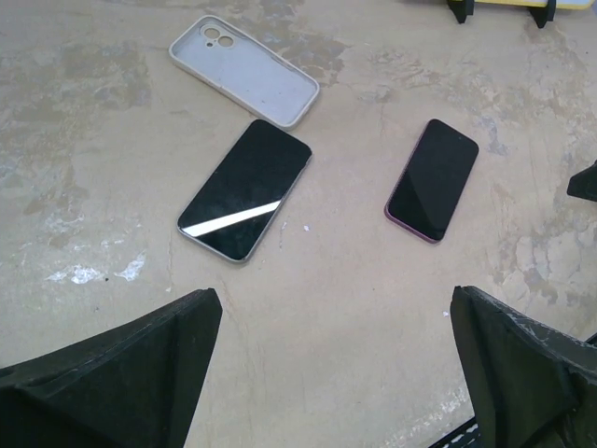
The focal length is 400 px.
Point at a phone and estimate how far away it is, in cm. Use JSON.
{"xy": [246, 189], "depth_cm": 38.2}
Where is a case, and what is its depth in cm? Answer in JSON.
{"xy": [244, 70], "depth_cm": 43.2}
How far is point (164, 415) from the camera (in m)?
0.10
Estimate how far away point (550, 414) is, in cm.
7.9
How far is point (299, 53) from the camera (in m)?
0.47
